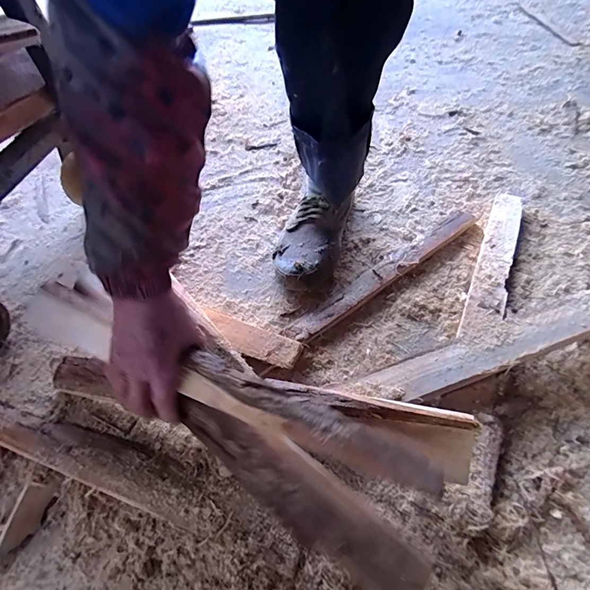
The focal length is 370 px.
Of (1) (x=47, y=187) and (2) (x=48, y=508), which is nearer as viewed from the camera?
(2) (x=48, y=508)

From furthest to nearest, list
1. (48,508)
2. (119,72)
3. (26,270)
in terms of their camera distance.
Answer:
(26,270) → (48,508) → (119,72)

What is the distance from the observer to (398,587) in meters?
0.284

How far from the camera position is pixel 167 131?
1.025ft

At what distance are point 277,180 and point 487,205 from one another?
38.1 cm

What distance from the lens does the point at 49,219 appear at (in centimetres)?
71.2

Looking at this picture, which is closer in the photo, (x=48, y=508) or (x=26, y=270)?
(x=48, y=508)

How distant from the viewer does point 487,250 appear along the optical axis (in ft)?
1.814

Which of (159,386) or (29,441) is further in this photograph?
(29,441)

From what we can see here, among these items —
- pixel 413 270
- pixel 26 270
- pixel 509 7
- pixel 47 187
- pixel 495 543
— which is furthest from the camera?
pixel 509 7

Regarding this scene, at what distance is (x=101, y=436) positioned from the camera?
1.498 ft

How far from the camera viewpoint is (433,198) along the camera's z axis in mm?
660

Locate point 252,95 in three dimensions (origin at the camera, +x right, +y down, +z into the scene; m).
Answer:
(-0.109, -0.510, 0.956)

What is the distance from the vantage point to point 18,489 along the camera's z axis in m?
0.433

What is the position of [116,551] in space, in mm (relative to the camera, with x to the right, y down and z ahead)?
(-182, 261, 381)

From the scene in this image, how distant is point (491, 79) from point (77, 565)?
1.166 metres

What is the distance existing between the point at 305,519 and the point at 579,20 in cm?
136.5

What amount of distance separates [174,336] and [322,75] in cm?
29.0

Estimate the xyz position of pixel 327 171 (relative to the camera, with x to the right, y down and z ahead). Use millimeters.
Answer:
(38, -144, 436)

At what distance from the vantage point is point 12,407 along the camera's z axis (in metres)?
0.499

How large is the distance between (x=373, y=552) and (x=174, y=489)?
21.7 centimetres

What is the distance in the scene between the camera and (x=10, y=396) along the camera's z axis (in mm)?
511

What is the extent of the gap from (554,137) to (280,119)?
0.565 metres
